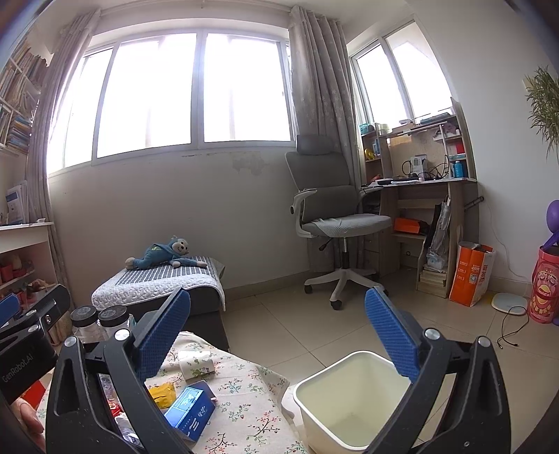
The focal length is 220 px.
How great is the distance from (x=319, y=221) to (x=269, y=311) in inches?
24.80

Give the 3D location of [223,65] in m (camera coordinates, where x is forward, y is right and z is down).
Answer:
(1.326, -0.448, -1.302)

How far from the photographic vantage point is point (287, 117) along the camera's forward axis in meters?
1.583

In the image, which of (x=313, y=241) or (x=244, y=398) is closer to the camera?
(x=244, y=398)

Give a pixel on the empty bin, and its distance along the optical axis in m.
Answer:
[349, 405], 0.420 m

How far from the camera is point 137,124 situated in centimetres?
113.1

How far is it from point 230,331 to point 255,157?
113.9 cm

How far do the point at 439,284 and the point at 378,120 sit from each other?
1582mm

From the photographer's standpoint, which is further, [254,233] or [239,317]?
[254,233]

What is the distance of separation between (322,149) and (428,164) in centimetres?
86.0

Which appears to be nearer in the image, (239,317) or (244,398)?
(244,398)

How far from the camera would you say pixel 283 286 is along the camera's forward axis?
1.595 metres

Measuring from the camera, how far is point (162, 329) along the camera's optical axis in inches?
3.07

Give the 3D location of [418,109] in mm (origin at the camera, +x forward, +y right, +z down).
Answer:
(1326, 1159, -991)

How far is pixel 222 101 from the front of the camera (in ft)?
4.475

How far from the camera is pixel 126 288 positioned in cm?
67.1

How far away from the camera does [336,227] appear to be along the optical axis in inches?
42.28

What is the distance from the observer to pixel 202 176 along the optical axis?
1326mm
